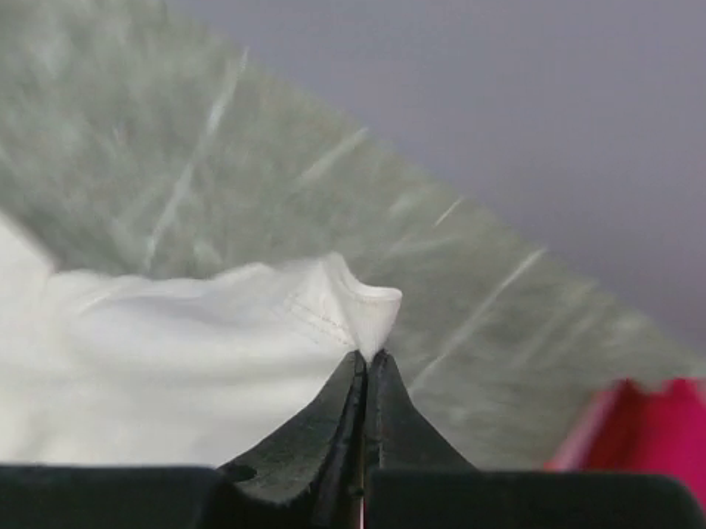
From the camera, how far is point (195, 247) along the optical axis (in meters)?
0.35

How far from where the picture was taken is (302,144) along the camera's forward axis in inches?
14.96

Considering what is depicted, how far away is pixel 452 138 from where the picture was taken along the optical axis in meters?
0.36

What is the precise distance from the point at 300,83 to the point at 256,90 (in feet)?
0.10

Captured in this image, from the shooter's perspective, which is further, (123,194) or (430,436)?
(123,194)

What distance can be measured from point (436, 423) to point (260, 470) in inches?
12.03

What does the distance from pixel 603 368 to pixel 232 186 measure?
0.28 metres

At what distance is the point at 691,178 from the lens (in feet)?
0.92

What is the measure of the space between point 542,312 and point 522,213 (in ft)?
0.23

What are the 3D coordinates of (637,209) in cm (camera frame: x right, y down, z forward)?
(16.3, -3.2, 32.4)

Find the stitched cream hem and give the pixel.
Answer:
(203, 343)

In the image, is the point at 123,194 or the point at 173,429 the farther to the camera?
the point at 123,194

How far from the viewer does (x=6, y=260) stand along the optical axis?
32.3cm

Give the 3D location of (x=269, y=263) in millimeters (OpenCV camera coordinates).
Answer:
(-50, 0, 359)

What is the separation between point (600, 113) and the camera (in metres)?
0.28

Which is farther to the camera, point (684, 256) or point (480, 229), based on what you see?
point (480, 229)

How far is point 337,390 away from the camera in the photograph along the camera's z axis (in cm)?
11.3

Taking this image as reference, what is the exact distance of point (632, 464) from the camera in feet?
0.98
